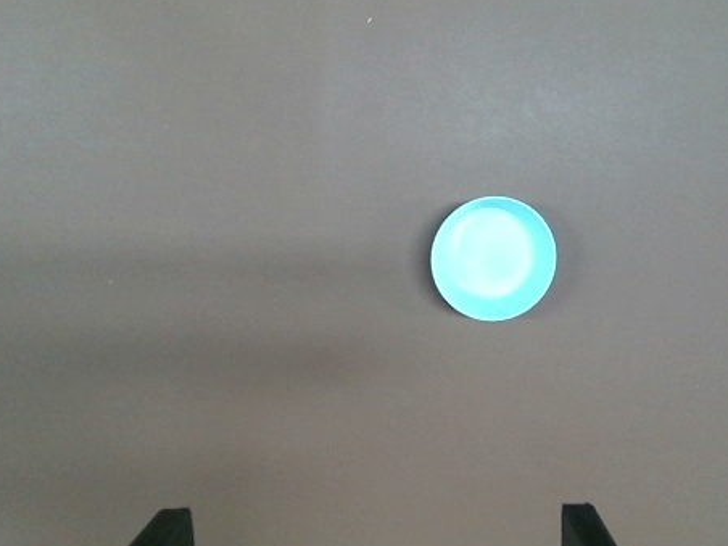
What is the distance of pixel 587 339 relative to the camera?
0.640 m

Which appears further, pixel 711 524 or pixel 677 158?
pixel 711 524

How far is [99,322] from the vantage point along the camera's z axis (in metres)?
0.683

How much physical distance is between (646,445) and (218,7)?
0.632 m

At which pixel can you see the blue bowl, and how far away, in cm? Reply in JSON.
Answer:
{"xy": [495, 260], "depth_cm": 63.0}

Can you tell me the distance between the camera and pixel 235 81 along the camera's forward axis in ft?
2.050

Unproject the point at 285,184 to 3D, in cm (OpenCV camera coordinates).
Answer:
(-7.7, -8.9, 63.8)

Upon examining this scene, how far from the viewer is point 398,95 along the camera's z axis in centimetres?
61.3

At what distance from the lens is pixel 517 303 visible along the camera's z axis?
0.618 m

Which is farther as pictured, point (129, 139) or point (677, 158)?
point (129, 139)

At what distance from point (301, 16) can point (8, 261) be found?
0.394 meters

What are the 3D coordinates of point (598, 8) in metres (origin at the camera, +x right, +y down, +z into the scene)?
(0.224, -0.253, 0.582)

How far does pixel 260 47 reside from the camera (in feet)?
2.025

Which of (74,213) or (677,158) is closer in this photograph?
(677,158)

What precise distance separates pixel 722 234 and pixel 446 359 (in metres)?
0.312

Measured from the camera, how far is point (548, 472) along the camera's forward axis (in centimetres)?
66.9

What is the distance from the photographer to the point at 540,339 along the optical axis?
64.4cm

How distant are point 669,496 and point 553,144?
41.3cm
